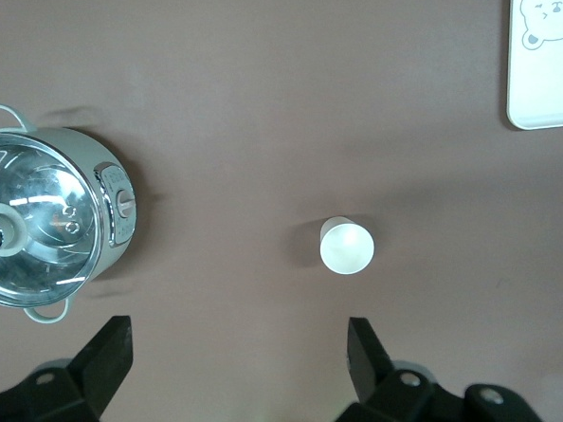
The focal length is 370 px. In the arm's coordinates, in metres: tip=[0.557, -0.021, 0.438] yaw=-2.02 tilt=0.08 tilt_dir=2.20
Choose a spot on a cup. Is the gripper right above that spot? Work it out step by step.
Cup: at (347, 244)
Spot straight below the gripper: (267, 192)
Error right in the image ≈ 0.113 m
Error up in the image ≈ -0.062 m
Image right, in the arm's axes = (cos(yaw), sin(yaw)) = (cos(-2.02), sin(-2.02)) = (-0.434, -0.901)
Image up, in the arm's axes = (-sin(yaw), cos(yaw)) = (0.901, -0.434)
Move = error right × image right + error up × image up = 0.113 × (-0.434, -0.901) + (-0.062) × (0.901, -0.434) = (-0.105, -0.075) m
Goal = tip + move = (0.557, -0.021) + (-0.105, -0.075) = (0.452, -0.096) m
Length of the move = √((-0.105)² + (-0.075)²) = 0.129 m
Lined up (within 0.02 m)? 0.129 ≥ 0.02, so no
